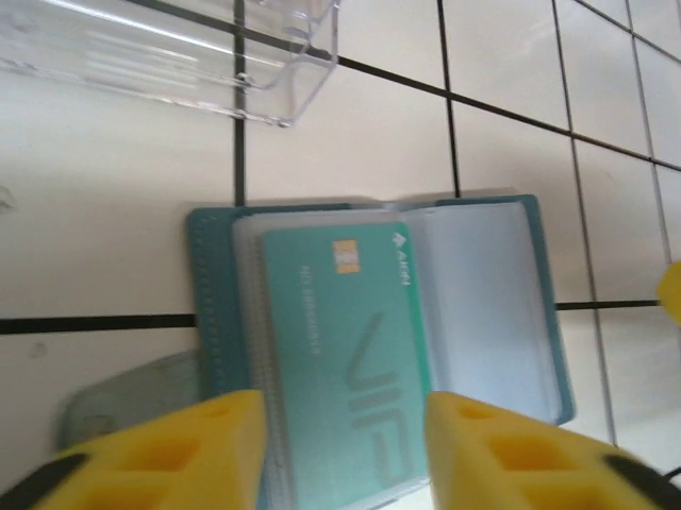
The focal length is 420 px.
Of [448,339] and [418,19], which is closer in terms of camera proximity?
[448,339]

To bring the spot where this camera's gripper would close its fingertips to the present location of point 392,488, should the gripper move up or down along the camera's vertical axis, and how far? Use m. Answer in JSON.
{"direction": "down", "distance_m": 0.041}

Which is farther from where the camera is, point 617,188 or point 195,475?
point 617,188

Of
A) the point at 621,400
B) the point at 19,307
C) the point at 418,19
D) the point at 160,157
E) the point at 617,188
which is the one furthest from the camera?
the point at 617,188

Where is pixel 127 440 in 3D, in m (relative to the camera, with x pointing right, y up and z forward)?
(-0.035, -0.030, 0.069)

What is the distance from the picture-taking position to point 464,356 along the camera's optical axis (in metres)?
0.161

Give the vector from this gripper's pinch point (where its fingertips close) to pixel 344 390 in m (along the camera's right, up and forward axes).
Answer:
(0.000, -0.008, 0.039)

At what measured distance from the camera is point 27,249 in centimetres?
10.6

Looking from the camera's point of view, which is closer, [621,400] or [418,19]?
[418,19]

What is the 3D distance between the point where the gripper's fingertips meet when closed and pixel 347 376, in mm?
40

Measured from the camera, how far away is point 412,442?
142 mm

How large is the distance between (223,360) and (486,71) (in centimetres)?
19.0

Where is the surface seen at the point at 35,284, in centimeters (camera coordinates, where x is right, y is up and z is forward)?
(-7.7, -0.7, 10.5)

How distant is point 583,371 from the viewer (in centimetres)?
21.6

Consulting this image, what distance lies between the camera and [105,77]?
0.397ft

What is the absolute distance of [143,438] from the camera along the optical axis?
0.071 m

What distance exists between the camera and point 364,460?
13.2cm

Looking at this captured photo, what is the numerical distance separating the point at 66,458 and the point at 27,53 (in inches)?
4.20

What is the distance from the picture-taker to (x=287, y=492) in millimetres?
120

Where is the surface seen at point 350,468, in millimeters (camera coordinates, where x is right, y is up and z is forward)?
(4, -65, 130)

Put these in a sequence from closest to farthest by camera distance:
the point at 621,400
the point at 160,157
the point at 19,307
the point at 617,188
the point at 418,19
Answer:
the point at 19,307 < the point at 160,157 < the point at 418,19 < the point at 621,400 < the point at 617,188

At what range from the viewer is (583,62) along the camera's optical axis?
26.6 centimetres

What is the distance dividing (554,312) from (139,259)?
17.1 cm

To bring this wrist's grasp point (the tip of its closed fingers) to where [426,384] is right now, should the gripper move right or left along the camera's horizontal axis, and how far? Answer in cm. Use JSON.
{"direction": "right", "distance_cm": 2.9}

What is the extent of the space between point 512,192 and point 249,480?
18.1cm

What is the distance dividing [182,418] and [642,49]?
0.398 m
